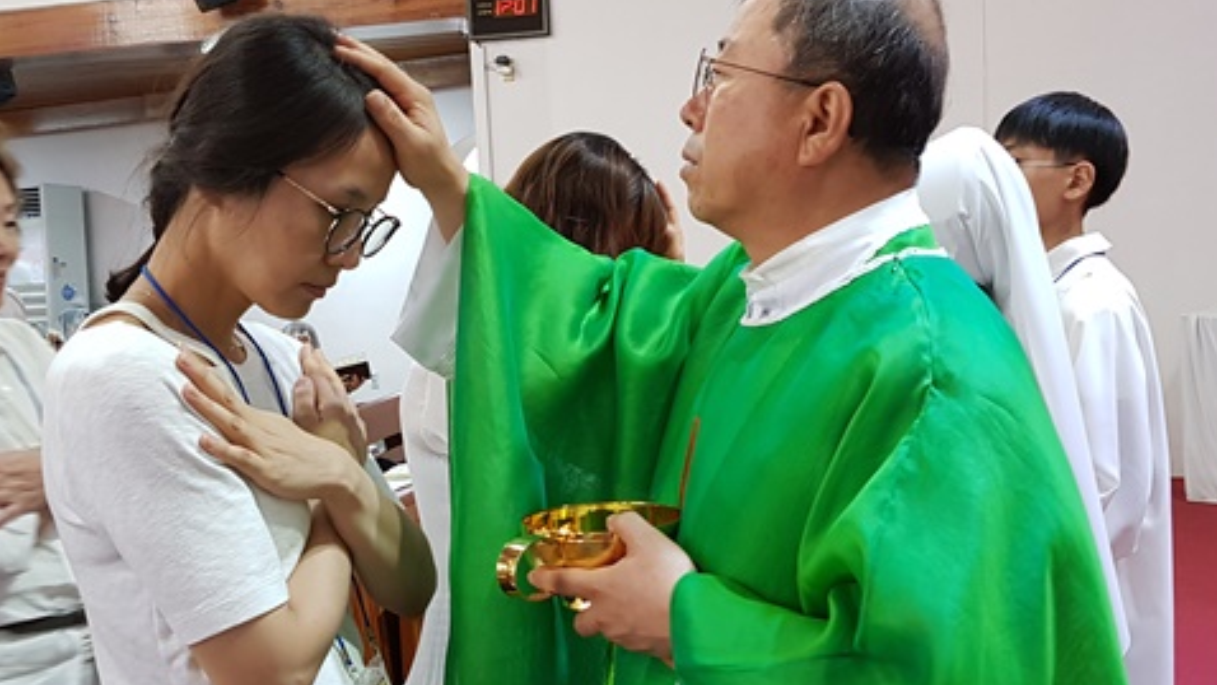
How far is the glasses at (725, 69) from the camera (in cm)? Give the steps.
Edges: (691, 90), (826, 83)
Physical size ≈ 11.9 cm
Apparent size = √((826 - 691)² + (90 - 83)²) = 135 px
Focal length ≈ 1340 px
Distance from the camera = focal length · physical size / apparent size = 1340 · 11.9 / 135 = 118.1 cm
